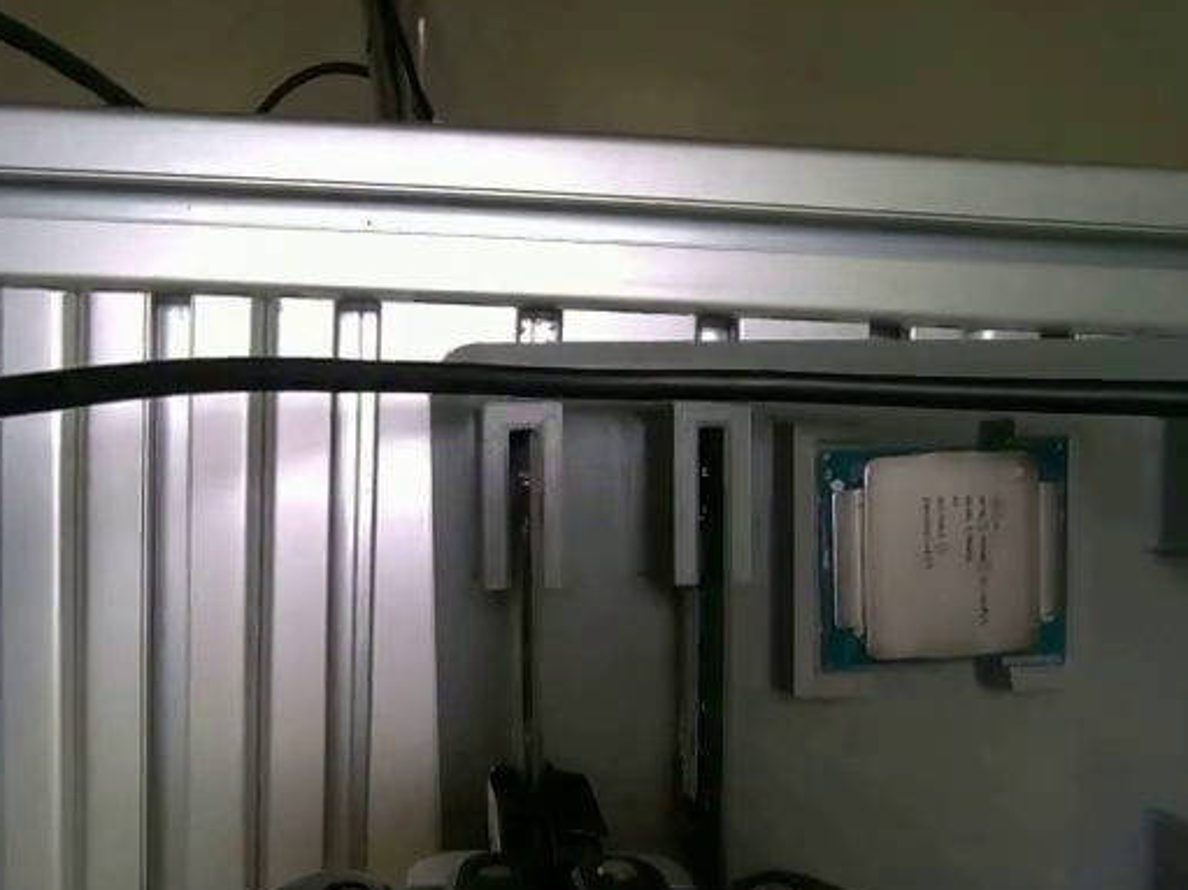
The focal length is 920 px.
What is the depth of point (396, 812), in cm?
20.2
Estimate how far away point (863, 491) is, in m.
0.183
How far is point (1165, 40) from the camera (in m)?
1.084
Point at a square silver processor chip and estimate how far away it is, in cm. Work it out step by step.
Position in the image: (938, 561)
Opposite edges: (833, 561), (1037, 550)
Apparent span = sqrt((1037 - 833)**2 + (561 - 550)**2) = 204 px
Physical span ~ 4.3 cm
Depth = focal length * physical span / apparent span = 920 * 4.3 / 204 = 19.4 cm
